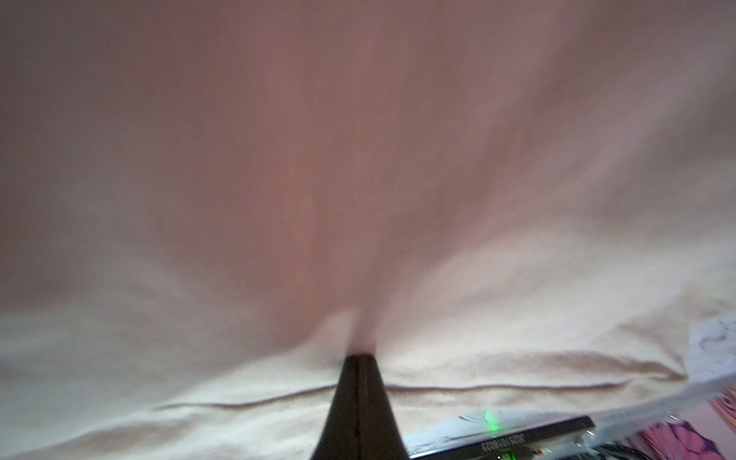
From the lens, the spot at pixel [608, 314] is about 9 centimetres away.
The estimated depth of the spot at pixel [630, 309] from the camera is 9 centimetres.
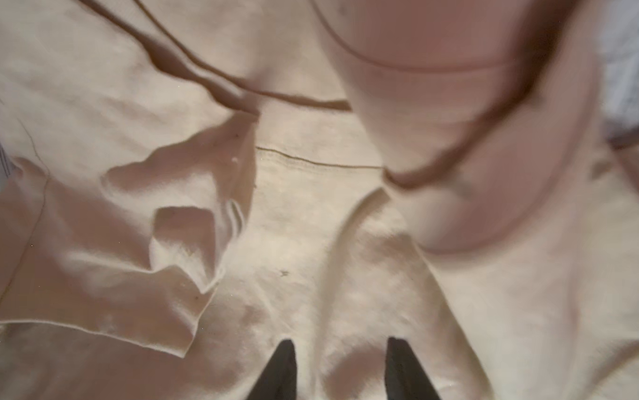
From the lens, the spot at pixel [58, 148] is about 20 centimetres away.
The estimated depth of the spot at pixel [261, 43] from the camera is 11 centimetres.
